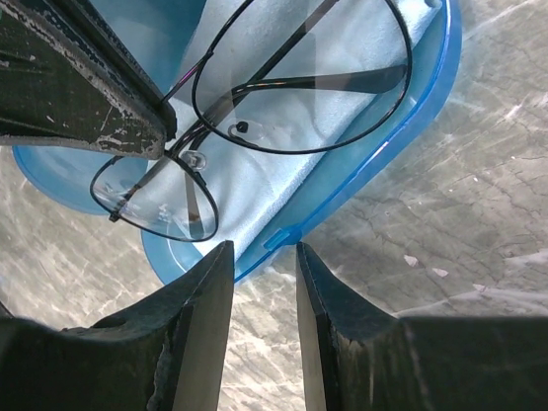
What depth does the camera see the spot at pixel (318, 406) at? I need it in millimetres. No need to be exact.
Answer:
63
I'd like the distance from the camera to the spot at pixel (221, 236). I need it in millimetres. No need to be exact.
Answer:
169
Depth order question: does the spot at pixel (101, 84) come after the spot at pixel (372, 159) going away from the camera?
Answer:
Nope.
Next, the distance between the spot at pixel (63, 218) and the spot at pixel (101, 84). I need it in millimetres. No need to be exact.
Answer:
196
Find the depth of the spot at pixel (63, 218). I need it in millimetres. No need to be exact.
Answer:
263
